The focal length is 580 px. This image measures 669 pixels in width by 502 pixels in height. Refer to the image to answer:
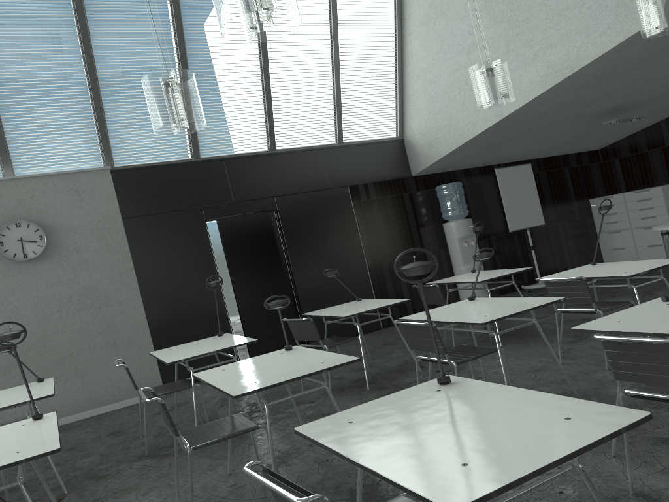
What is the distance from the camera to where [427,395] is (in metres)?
2.13

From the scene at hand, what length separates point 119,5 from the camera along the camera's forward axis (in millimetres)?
6162

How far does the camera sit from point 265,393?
5482 millimetres

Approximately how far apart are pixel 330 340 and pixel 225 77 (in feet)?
11.6

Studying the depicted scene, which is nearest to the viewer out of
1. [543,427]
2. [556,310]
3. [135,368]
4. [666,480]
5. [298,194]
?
[543,427]

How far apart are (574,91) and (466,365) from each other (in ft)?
10.9

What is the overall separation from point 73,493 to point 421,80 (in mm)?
6193

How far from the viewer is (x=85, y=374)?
597 cm

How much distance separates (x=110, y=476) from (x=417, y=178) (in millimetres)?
5733

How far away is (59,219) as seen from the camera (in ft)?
19.6

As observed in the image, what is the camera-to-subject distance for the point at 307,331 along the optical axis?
5.00m

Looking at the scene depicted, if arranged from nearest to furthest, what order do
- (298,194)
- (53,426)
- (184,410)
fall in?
(53,426) < (184,410) < (298,194)

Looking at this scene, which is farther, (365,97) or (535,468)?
(365,97)

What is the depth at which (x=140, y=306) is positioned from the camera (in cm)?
625

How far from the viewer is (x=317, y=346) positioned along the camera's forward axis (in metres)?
5.03

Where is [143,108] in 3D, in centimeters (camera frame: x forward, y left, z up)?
(649, 214, 160)

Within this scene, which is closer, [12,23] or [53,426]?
[53,426]

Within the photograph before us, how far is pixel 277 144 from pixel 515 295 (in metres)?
4.11

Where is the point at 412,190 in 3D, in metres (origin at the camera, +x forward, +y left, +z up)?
(8.24, -1.11, 0.86)

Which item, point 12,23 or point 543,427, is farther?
point 12,23

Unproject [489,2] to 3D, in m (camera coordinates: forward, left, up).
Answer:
(6.46, -1.73, 2.76)

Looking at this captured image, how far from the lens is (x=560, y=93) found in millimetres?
6221

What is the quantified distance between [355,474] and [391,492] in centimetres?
35
